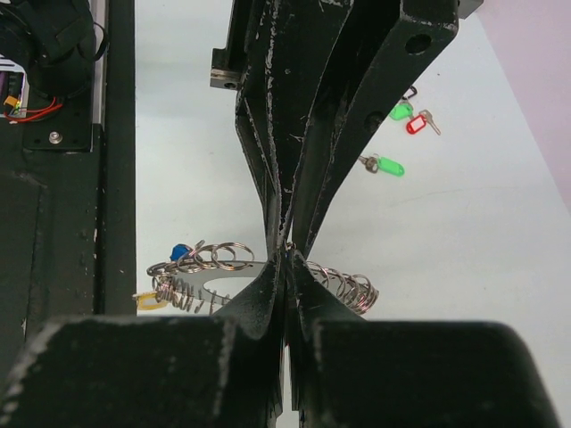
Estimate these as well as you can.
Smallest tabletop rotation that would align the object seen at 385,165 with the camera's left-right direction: 15 deg
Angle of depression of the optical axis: 64 deg
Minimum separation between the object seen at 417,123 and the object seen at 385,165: 2.9 in
